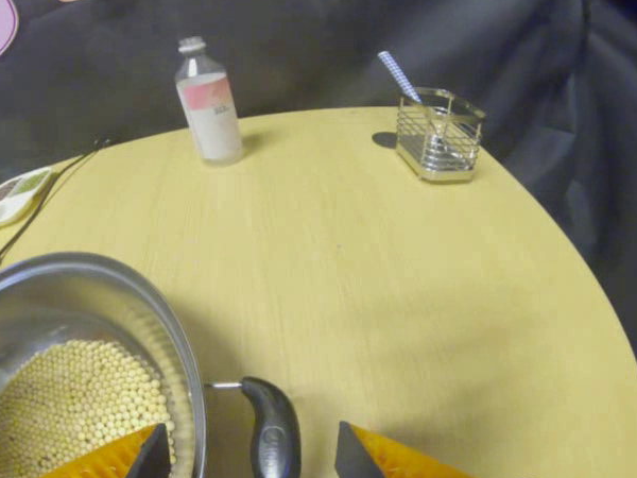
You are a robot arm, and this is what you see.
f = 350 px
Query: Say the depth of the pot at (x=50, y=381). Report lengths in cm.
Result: About 18.9 centimeters from the camera.
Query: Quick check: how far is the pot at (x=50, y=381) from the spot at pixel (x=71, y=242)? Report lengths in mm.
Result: The distance is about 213 millimeters.
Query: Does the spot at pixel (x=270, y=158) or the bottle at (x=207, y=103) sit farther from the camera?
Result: The spot at pixel (x=270, y=158), I'd say.
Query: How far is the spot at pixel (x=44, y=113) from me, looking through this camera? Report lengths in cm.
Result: That's 45.5 centimeters.
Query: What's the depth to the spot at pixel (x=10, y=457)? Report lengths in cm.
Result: Depth: 12.8 centimeters.
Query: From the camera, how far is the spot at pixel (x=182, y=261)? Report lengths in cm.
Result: Estimated at 30.4 centimeters.
